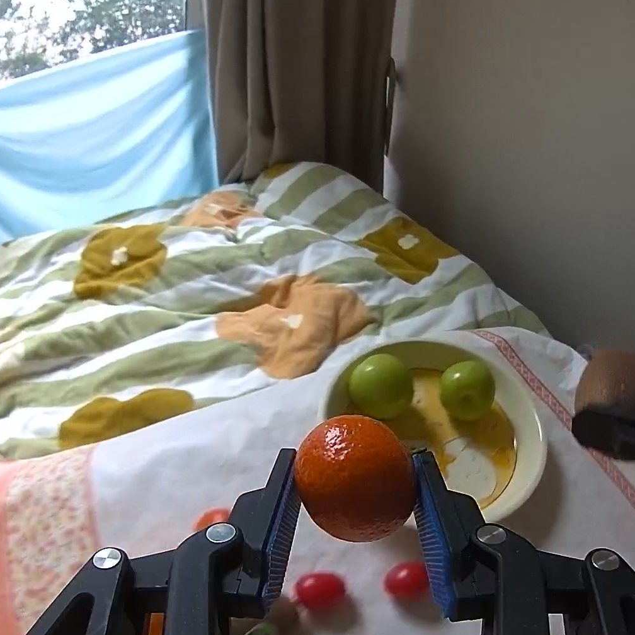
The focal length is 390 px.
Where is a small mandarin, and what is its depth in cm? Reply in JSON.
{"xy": [353, 477], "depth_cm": 9.0}
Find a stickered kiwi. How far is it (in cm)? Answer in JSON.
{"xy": [271, 630], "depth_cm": 18.9}
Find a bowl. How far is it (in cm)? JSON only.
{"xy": [530, 455], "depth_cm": 30.8}
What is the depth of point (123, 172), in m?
1.062
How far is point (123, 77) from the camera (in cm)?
84.1
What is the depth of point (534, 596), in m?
0.054
